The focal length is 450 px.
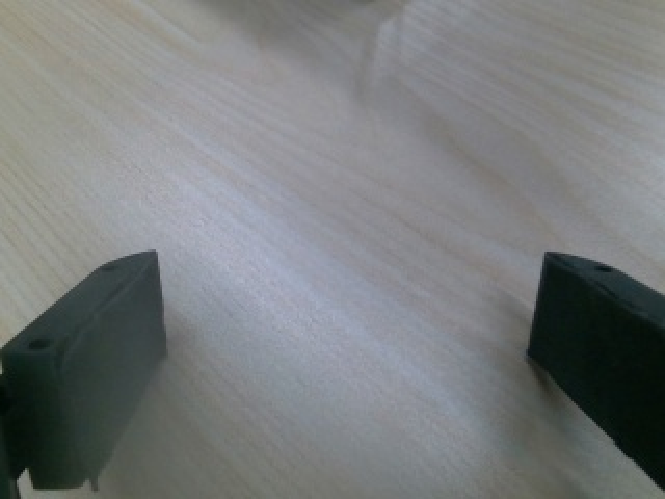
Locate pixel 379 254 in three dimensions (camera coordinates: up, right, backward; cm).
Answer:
(-0.2, 1.5, -14.6)

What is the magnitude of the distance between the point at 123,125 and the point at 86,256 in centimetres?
5.8

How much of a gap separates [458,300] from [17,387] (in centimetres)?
11.3

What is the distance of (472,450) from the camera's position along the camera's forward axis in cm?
11.8

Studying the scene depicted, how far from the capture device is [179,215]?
0.152 m

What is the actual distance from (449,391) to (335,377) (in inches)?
1.24

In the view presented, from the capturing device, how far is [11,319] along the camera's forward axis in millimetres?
134

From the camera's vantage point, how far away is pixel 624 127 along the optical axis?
17.2 cm

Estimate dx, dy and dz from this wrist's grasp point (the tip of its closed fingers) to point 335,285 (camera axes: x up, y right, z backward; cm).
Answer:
(-0.5, -0.2, -2.7)

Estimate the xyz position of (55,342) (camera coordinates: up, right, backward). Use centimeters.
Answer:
(-1.3, -3.9, -6.2)

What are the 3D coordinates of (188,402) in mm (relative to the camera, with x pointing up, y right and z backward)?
(-42, -40, -122)

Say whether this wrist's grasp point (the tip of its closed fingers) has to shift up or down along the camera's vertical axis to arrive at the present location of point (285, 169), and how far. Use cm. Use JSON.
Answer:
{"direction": "up", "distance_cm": 3.5}

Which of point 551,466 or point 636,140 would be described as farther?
point 636,140

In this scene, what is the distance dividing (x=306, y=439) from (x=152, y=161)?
0.366 ft

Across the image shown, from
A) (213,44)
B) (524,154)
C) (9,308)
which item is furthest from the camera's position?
(213,44)

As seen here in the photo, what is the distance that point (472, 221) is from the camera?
0.152 m

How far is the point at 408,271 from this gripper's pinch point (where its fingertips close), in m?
0.037

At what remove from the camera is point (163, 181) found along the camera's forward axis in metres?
0.159

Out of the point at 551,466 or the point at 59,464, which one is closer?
the point at 59,464

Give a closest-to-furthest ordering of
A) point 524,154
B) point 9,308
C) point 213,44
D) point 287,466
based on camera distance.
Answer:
point 287,466, point 9,308, point 524,154, point 213,44

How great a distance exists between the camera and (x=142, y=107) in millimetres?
177

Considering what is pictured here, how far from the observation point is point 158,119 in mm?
173

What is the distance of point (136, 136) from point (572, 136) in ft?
0.536

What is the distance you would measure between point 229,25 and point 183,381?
157 millimetres

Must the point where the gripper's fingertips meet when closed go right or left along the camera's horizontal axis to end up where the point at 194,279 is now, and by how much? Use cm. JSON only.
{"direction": "left", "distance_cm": 4.6}

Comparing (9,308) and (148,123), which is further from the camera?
(148,123)

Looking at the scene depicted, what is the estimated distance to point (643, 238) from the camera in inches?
5.89
